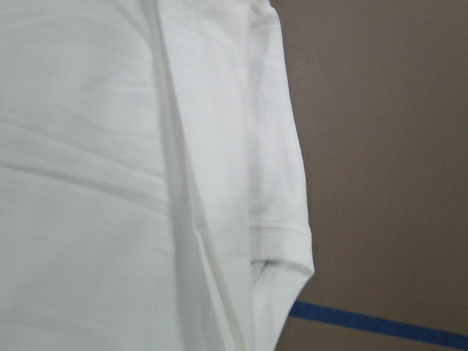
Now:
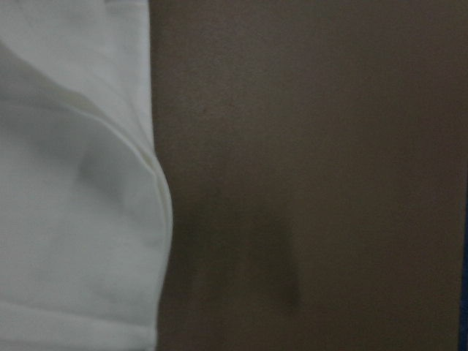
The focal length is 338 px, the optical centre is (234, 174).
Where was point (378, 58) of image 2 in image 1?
[454, 51]
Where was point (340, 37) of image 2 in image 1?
[423, 38]
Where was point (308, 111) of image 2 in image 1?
[406, 91]
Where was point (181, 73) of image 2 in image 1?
[321, 68]
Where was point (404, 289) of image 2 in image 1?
out of view
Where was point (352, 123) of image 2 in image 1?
[439, 99]
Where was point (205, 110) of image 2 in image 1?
[338, 91]
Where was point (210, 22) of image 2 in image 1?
[335, 35]
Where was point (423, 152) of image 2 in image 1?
out of view
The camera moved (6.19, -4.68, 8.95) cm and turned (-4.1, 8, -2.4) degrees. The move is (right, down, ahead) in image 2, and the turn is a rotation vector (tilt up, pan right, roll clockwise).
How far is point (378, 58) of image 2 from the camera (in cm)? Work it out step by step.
In image 1: (454, 51)
Lens distortion: small
Without the rotation = (454, 51) rotated by (4.1, -8, 2.4) degrees = (402, 42)
Shift in x = 402 - 378 = 24 px
Pixels from centre = 402 - 234 = 168 px
Depth = (focal length * move right - pixels from centre * move ahead) / shift = (338 * 6.19 - 168 * 8.95) / 24 = (2092.22 - 1503.6) / 24 = 588.62 / 24 = 24.5 cm
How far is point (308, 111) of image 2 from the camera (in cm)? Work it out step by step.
In image 1: (406, 91)
Lens distortion: small
Without the rotation = (406, 91) rotated by (4.1, -8, 2.4) degrees = (356, 77)
Shift in x = 356 - 308 = 48 px
Pixels from centre = 356 - 234 = 122 px
Depth = (focal length * move right - pixels from centre * move ahead) / shift = (338 * 6.19 - 122 * 8.95) / 48 = (2092.22 - 1091.9) / 48 = 1000.32 / 48 = 20.8 cm
